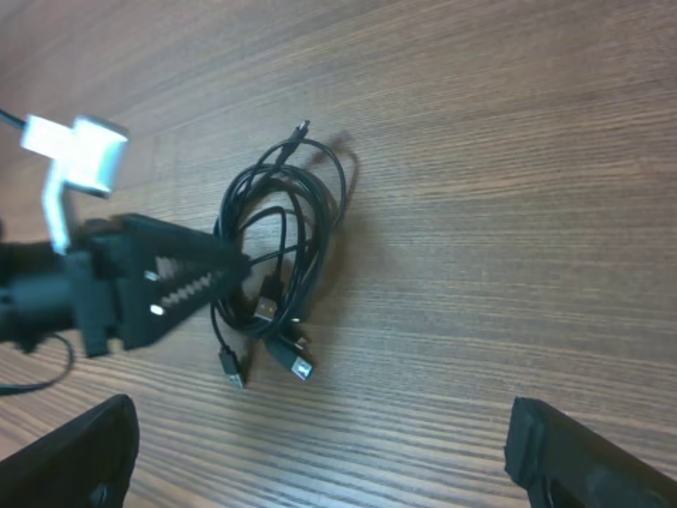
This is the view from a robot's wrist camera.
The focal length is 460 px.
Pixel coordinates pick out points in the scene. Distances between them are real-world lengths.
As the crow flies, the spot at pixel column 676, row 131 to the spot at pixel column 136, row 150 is 45 cm.
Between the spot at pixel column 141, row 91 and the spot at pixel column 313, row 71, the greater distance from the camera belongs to the spot at pixel column 141, row 91.
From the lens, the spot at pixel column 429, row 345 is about 28 cm away.
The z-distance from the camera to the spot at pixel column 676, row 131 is 23 cm.
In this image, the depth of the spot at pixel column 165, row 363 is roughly 40 cm.
